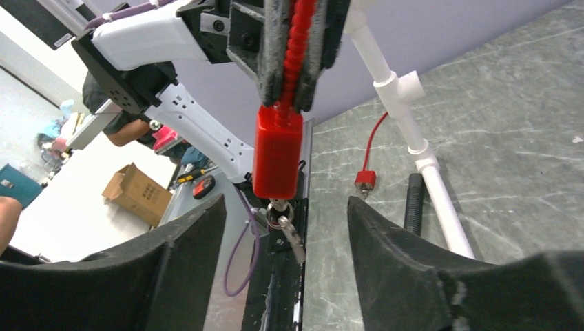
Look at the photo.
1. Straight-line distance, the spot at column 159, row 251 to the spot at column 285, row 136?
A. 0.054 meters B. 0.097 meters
A. 0.054 meters
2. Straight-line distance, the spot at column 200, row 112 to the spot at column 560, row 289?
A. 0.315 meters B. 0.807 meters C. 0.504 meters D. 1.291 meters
C. 0.504 meters
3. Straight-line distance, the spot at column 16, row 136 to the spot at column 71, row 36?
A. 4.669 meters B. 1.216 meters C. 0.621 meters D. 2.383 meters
D. 2.383 meters
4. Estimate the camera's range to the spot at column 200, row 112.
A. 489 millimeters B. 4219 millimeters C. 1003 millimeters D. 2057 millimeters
A. 489 millimeters
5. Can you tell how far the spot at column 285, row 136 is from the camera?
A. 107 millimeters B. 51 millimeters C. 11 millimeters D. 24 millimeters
A. 107 millimeters
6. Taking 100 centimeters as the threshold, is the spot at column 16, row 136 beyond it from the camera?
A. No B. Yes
B. Yes
